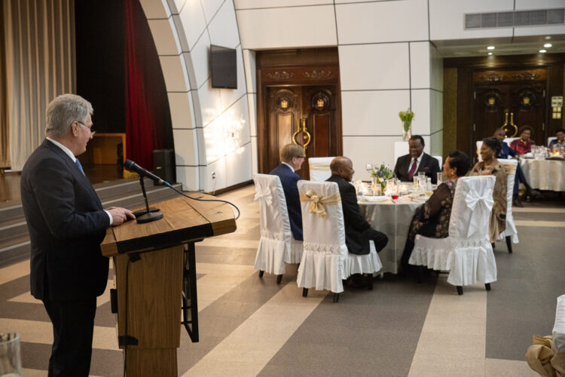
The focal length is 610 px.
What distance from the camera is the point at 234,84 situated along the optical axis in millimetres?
11617

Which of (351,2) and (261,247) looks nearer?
(261,247)

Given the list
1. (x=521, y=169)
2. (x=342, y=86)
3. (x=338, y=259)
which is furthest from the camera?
(x=342, y=86)

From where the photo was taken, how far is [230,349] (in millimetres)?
3988

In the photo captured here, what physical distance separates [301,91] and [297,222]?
7.53 metres

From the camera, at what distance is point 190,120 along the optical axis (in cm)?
1043

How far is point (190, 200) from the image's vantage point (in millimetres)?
2941

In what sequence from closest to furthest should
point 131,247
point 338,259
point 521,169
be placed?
point 131,247, point 338,259, point 521,169

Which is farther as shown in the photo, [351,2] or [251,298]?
[351,2]

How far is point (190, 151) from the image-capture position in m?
10.6

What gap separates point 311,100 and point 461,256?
811cm

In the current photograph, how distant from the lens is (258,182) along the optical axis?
5.58 metres

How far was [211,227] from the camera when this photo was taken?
2338mm

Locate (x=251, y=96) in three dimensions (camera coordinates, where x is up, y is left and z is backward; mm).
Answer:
(1907, 630, -12641)

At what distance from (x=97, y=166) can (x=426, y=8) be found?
734cm

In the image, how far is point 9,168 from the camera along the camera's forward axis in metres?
11.8

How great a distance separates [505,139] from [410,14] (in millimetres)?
2894

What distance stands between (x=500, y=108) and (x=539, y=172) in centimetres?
513

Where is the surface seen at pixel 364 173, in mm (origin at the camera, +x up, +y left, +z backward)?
(297, -1570, -11750)

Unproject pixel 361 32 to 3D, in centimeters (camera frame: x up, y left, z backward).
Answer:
(286, -145, -1119)

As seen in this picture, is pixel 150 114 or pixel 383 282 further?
pixel 150 114

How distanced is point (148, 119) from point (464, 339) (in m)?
7.96

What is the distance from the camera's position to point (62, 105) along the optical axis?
2.50 m
